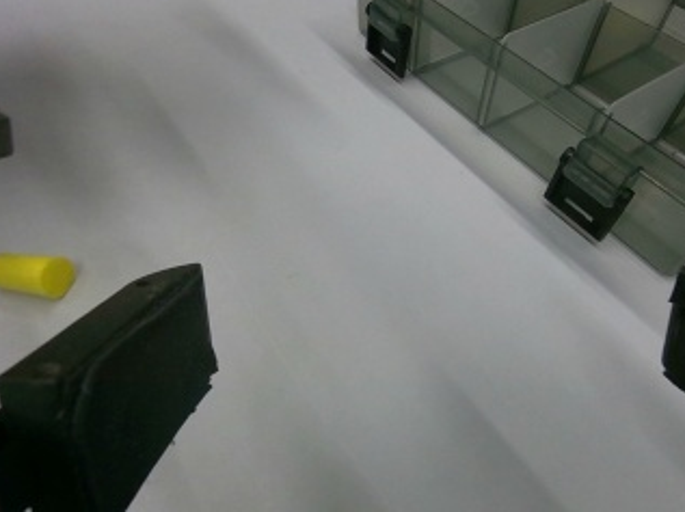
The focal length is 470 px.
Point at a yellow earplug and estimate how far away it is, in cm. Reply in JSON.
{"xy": [24, 273], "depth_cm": 13.9}
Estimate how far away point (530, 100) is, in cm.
17.1
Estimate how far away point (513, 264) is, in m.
0.165
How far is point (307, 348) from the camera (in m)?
0.143
